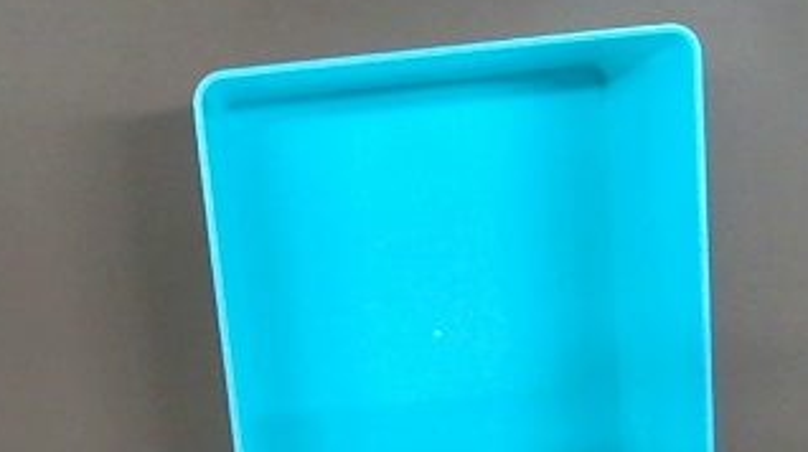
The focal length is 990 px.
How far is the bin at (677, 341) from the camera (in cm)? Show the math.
Actual size ≈ 25.7 cm
Edge pixels: (227, 387), (713, 336)
Size in pixels = √((713 - 227)² + (387 - 336)²) = 489 px
Depth = focal length · actual size / size in pixels = 990 · 25.7 / 489 = 52.0 cm
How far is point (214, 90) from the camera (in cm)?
48.0
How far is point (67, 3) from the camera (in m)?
0.549
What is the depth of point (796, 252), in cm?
58.4
